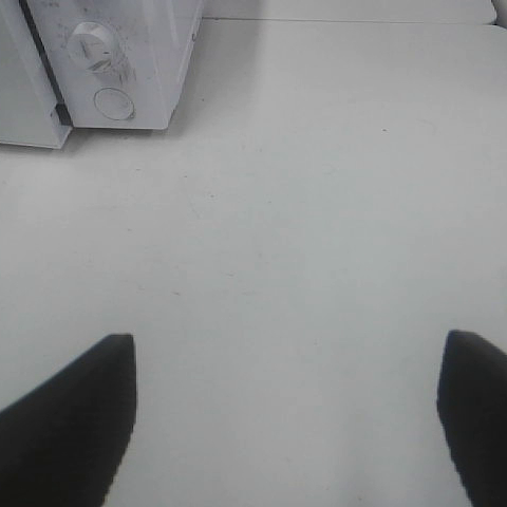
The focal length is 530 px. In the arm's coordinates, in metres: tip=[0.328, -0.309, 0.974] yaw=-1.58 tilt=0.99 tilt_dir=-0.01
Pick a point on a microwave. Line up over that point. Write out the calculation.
Microwave: pixel (120, 54)
Going straight down, the gripper lands: below the image
Offset right in the image ≈ -0.136 m
Offset up in the image ≈ 0.349 m
Image right, in the arm's axes = (cos(yaw), sin(yaw)) = (cos(-1.58), sin(-1.58)) = (-0.009, -1.000)
Image up, in the arm's axes = (-sin(yaw), cos(yaw)) = (1.000, -0.009)
Move = offset right · image right + offset up · image up = -0.136 · (-0.009, -1.000) + 0.349 · (1.000, -0.009) = (0.350, 0.133) m
New position = tip + move = (0.328, -0.309) + (0.350, 0.133) = (0.678, -0.176) m
Distance to move = √(0.350² + 0.133²) = 0.374 m
Already lined up (within 0.02 m)? 0.374 ≥ 0.02, so no
